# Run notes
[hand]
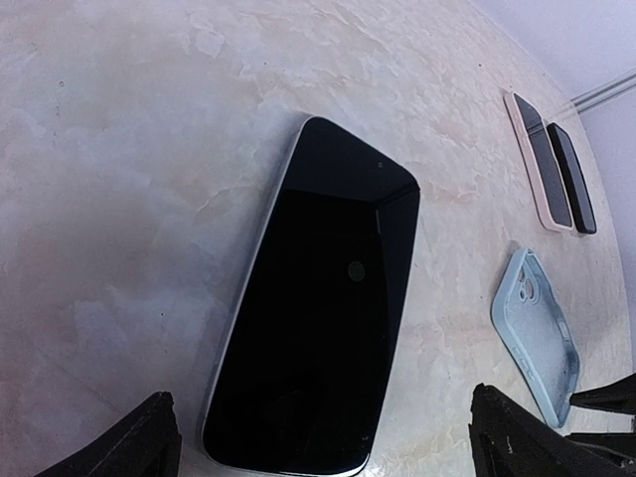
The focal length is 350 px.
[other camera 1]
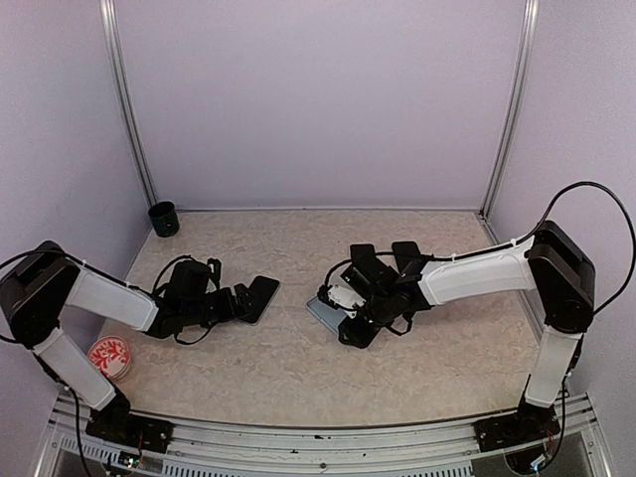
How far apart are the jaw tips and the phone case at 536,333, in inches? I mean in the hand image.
8.2 inches
